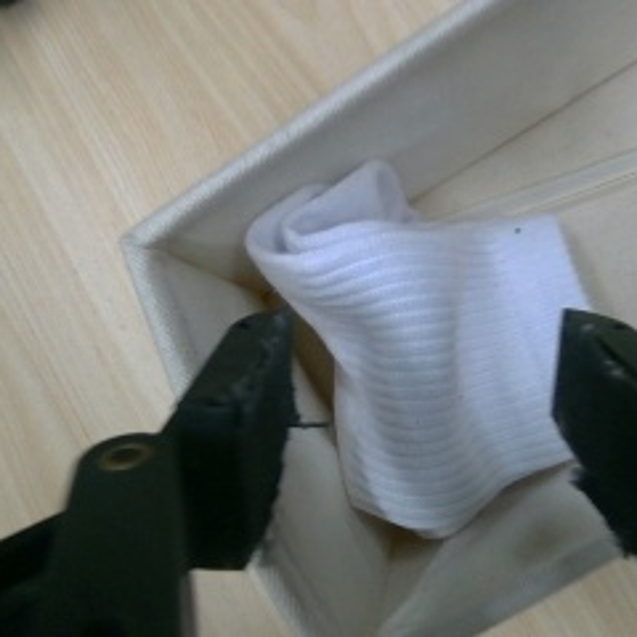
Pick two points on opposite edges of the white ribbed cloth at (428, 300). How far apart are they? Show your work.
Real span ≈ 9.6 cm
Edges: (373, 164), (504, 483)
Apparent span = √((504 - 373)² + (483 - 164)²) = 345 px
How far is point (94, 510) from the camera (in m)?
0.058
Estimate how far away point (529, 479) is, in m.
0.169
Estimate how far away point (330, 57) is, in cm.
21.6
